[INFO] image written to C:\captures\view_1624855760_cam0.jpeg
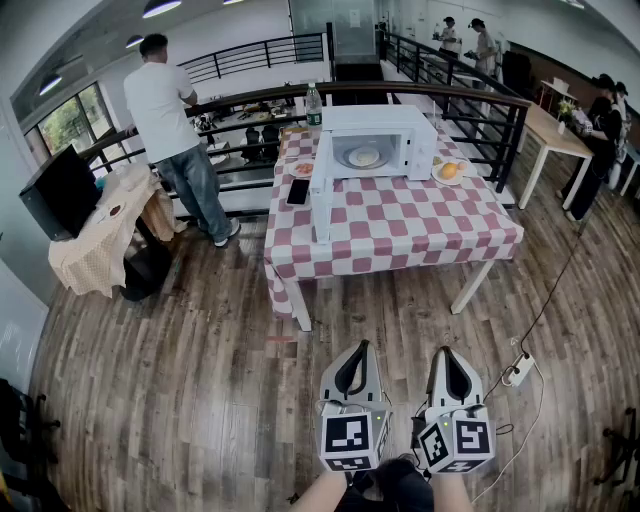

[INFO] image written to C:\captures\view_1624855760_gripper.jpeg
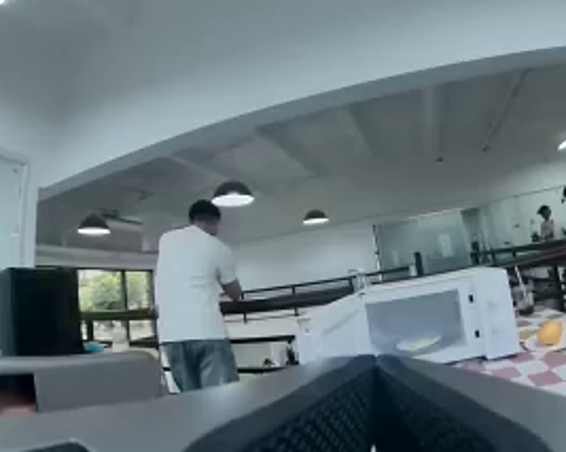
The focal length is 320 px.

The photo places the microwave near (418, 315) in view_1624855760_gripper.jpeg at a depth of 0.98 m.
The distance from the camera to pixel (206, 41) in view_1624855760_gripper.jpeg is 2.20 m.
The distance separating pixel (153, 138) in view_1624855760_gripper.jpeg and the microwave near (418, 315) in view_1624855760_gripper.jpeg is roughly 2.14 m.
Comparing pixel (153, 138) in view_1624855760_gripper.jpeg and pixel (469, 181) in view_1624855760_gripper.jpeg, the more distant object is pixel (469, 181) in view_1624855760_gripper.jpeg.
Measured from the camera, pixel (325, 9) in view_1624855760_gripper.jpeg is 1.84 m away.
